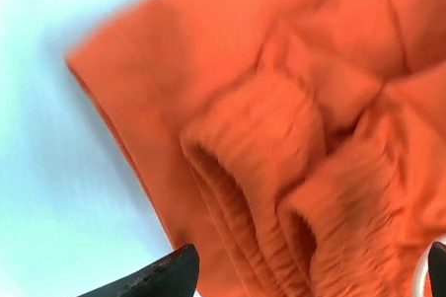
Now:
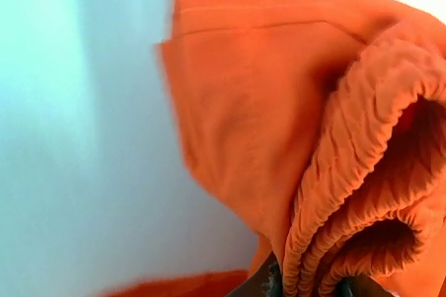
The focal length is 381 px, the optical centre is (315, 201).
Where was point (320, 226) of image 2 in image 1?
moved
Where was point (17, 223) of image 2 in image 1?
out of view
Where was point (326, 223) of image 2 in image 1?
moved
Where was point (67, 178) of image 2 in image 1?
out of view
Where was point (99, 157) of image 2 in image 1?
out of view
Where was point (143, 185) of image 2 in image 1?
out of view
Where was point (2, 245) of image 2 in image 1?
out of view
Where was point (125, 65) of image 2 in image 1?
out of view
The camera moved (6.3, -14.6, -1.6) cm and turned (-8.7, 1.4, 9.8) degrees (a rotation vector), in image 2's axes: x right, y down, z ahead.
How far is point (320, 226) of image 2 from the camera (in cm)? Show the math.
Same point in image 1: it moved, so can't triangulate
Depth ≈ 10.0 cm
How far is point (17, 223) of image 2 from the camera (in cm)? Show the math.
Same point in image 1: out of view, so can't triangulate
Depth ≈ 15.0 cm
